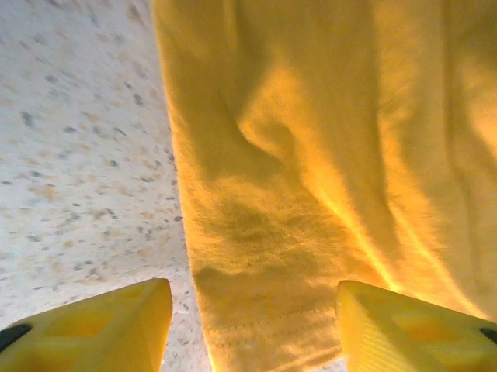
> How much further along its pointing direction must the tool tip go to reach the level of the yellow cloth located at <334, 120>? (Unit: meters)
0.028 m
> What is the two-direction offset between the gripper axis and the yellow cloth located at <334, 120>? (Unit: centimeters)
right: 2.5 cm, then up: 4.8 cm
